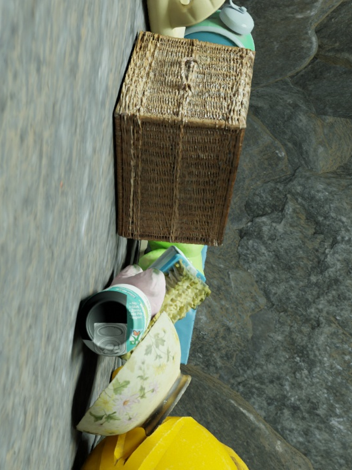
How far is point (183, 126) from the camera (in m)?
0.539
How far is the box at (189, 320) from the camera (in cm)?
112.3
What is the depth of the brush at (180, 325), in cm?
69.2
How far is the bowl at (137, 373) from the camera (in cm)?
59.3
